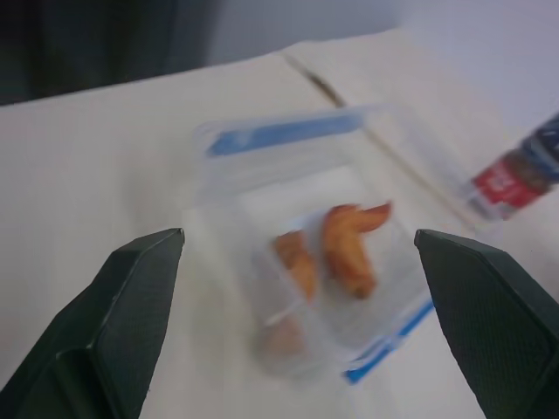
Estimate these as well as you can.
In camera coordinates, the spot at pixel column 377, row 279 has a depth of 0.23 meters.
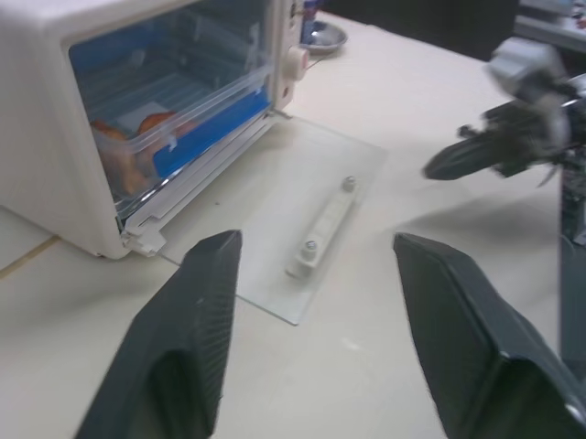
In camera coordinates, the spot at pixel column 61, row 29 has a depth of 0.16 meters.
